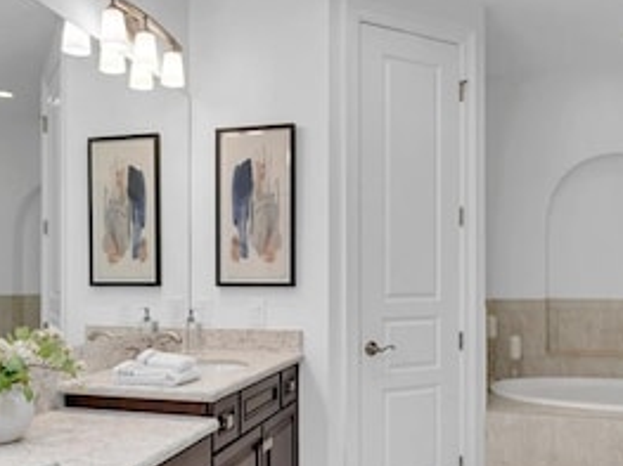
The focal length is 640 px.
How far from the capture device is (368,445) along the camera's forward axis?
2889 millimetres

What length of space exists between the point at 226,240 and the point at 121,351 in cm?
70

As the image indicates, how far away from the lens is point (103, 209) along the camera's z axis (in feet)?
8.03

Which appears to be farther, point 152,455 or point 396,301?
point 396,301

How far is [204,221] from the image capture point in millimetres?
2972

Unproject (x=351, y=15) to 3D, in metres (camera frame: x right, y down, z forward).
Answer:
(0.19, -0.97, 2.96)

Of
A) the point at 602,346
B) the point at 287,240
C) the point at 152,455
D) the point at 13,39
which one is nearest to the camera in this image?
the point at 152,455

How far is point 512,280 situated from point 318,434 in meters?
2.28

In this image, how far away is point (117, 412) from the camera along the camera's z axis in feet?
6.53

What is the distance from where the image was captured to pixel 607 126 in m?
4.43

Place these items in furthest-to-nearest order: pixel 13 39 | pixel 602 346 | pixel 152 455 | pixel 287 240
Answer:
pixel 602 346 > pixel 287 240 > pixel 13 39 > pixel 152 455

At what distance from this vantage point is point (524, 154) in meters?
4.56

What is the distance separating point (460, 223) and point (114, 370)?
1852mm

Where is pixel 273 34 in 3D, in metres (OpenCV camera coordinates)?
(-0.17, -0.89, 2.99)

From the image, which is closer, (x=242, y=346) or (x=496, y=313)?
(x=242, y=346)

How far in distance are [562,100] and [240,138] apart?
264 centimetres

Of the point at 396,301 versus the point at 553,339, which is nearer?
the point at 396,301

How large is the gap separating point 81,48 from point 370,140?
51.5 inches

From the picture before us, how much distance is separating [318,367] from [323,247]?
54 cm

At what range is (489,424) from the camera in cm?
326

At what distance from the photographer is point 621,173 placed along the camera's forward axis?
176 inches

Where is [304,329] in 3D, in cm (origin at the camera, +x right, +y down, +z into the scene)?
(-3, 45, 285)

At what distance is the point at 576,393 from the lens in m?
4.17
